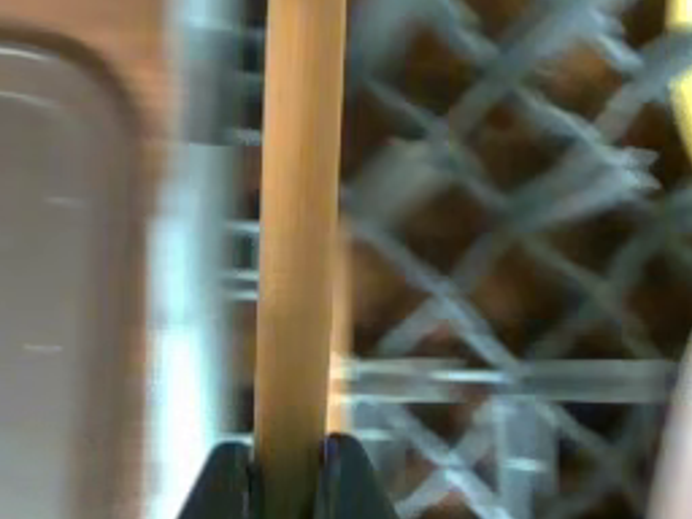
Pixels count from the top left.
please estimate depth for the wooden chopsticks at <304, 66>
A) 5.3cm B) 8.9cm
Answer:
B)
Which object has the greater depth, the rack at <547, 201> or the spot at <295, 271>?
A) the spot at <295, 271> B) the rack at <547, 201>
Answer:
B)
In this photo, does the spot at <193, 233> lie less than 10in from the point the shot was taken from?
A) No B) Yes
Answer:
B)
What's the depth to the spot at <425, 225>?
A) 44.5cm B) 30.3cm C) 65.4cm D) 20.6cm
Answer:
B)
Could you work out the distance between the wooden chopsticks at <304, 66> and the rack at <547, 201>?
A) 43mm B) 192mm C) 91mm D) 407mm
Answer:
B)
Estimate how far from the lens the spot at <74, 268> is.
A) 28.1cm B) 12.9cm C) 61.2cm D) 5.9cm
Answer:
A)
